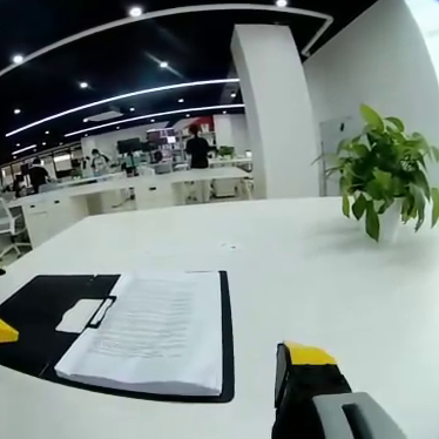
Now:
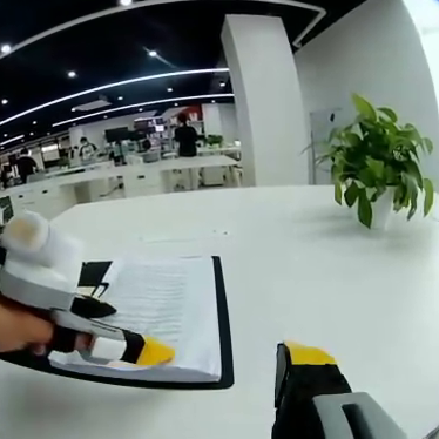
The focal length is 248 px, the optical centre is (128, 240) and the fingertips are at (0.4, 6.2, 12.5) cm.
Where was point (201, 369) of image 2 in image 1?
[202, 383]
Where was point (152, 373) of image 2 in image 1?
[155, 386]
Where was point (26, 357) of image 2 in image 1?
[32, 366]
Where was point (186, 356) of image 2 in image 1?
[188, 370]
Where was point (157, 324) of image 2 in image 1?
[162, 338]
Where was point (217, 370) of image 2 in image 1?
[218, 384]
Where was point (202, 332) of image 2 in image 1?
[205, 347]
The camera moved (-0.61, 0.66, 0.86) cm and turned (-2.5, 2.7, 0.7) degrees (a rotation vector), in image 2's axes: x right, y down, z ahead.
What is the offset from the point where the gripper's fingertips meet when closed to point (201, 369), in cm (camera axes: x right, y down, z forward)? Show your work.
Match in image 1: (202, 383)
Lens distortion: too large to triangulate
Depth by eye ≈ 23.2 cm
Right of the camera ≈ 7.8 cm
Down from the camera ≈ 13.7 cm
From the fingertips = (right, down, depth) - fingertips = (7.8, 13.7, 23.2) - (0.4, 6.2, 12.5) = (7.4, 7.5, 10.7) cm
Between the fingers? no
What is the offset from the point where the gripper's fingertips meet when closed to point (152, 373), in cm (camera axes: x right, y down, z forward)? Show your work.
Match in image 1: (155, 386)
Lens distortion: too large to triangulate
Depth by eye ≈ 24.5 cm
Right of the camera ≈ 2.6 cm
Down from the camera ≈ 14.7 cm
From the fingertips = (right, down, depth) - fingertips = (2.6, 14.7, 24.5) - (0.4, 6.2, 12.5) = (2.2, 8.5, 12.0) cm
Between the fingers? no
